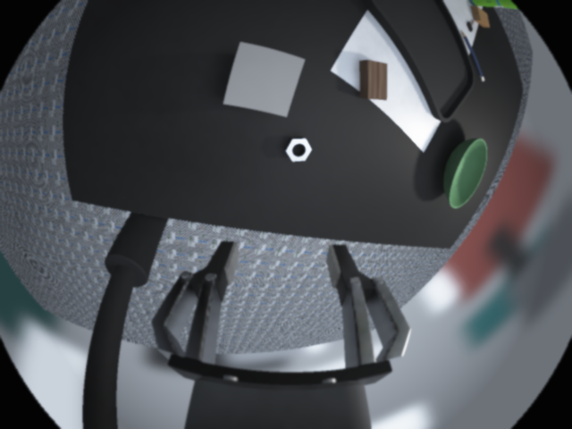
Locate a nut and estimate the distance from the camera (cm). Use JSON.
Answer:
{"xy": [298, 155], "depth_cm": 21.8}

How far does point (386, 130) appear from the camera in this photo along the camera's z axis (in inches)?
8.99

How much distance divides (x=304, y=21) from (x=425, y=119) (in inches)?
9.13

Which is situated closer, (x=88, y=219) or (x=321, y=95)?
(x=321, y=95)

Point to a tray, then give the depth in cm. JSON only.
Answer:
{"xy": [428, 60], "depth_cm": 16.3}

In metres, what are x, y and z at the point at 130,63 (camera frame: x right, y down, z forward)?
(-0.164, -0.159, 0.109)

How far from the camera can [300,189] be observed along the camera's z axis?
0.838ft

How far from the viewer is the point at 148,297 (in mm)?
1613

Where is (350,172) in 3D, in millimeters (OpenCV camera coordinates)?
(91, -58, 257)

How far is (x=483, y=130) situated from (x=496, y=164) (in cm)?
25.4

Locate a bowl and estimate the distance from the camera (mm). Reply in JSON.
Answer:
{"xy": [466, 171], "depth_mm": 306}

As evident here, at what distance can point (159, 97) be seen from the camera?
14.6cm

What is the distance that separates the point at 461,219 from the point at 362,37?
0.62 meters

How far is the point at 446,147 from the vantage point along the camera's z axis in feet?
0.88

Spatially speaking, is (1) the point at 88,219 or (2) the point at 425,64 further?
(1) the point at 88,219

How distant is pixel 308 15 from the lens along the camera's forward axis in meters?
0.13

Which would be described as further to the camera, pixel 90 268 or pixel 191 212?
pixel 90 268

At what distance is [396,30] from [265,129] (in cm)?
21.2

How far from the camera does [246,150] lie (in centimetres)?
20.8

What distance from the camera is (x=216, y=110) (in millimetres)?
173

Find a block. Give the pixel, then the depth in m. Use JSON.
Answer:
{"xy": [263, 79], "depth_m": 0.124}
